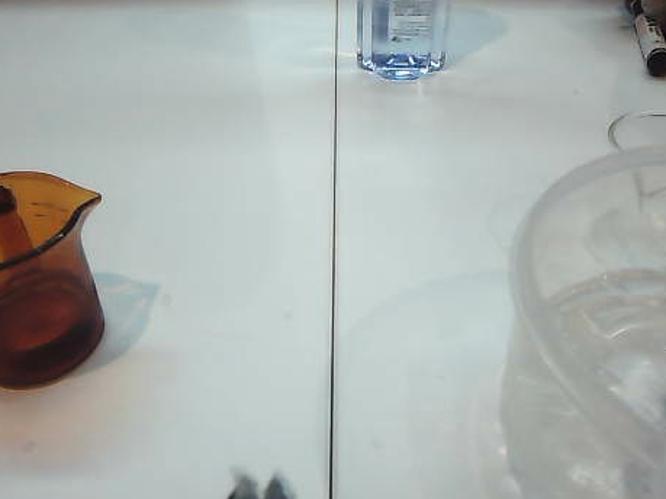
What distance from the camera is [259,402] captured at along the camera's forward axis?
0.243 m

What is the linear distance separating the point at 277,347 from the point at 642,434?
13.8 centimetres

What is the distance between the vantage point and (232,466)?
0.224 meters

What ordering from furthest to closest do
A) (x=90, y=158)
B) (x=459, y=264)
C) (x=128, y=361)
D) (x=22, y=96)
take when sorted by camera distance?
(x=22, y=96)
(x=90, y=158)
(x=459, y=264)
(x=128, y=361)

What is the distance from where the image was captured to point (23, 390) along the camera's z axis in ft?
0.817

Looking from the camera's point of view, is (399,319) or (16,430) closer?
(16,430)

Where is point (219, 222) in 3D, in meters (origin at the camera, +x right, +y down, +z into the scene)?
(-0.056, -0.013, 0.326)

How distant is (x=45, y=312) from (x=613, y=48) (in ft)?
1.400

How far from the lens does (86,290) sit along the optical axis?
9.85 inches

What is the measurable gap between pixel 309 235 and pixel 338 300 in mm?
47

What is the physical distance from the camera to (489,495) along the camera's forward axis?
0.216 m

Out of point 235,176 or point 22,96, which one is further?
point 22,96

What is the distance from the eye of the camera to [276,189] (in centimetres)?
34.8

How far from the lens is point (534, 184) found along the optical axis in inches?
13.75

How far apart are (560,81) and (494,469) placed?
30.1cm

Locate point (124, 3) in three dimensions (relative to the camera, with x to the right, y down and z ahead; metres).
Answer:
(-0.178, -0.210, 0.558)

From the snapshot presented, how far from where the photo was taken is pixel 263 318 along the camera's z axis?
0.276 metres

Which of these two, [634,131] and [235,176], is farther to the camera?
[634,131]

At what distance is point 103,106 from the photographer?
0.419 meters

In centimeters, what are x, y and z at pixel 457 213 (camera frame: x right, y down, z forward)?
(6.2, -1.8, 33.1)

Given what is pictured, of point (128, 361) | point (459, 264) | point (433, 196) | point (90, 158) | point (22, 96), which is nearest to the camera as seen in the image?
point (128, 361)

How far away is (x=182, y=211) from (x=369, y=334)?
124 mm
